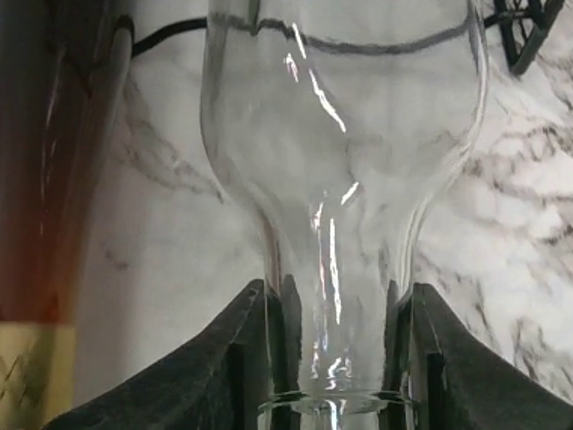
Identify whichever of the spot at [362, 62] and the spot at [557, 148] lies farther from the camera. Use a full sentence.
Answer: Of the spot at [362, 62] and the spot at [557, 148], the one sitting further away is the spot at [557, 148].
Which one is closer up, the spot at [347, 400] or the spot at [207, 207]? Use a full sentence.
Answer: Of the spot at [347, 400] and the spot at [207, 207], nearest the camera position is the spot at [347, 400].
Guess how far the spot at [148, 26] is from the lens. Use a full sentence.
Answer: Along the camera's viewing axis, the spot at [148, 26] is 210 mm out.
